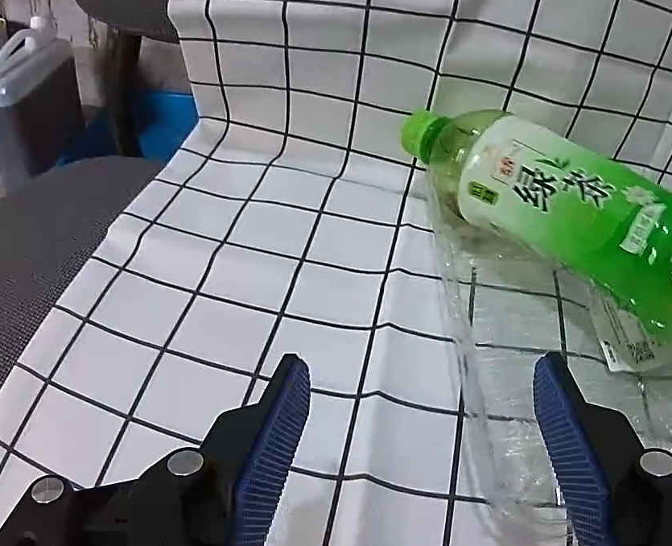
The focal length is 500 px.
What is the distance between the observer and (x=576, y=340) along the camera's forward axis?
228 mm

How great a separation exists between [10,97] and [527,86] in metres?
0.76

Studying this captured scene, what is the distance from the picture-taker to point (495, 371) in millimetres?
218

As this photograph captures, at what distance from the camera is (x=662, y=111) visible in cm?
27.0

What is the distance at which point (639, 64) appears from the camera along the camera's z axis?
24.6 cm

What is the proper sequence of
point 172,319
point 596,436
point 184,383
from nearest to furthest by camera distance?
point 596,436 < point 184,383 < point 172,319

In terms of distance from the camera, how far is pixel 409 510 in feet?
0.57

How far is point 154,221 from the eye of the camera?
28.7 cm

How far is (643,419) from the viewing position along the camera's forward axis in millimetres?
194

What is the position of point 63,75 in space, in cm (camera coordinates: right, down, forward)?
(-49.4, -32.7, 72.6)

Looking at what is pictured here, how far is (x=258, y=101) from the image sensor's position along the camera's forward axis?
33.1cm

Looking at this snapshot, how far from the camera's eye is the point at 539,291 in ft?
0.83

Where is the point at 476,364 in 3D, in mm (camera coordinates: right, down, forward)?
(64, 43, 222)

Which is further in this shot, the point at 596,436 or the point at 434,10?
the point at 434,10

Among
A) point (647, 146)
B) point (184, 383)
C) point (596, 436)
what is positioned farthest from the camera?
point (647, 146)

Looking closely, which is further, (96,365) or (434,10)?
(434,10)

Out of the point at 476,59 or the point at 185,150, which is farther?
the point at 185,150

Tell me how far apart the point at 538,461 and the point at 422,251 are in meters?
0.14

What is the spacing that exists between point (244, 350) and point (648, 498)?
0.625ft

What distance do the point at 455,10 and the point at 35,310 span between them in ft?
0.92

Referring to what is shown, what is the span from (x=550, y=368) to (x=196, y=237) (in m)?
0.22

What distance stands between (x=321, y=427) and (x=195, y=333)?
7.8cm

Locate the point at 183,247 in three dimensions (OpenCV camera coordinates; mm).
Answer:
(-88, -13, 274)
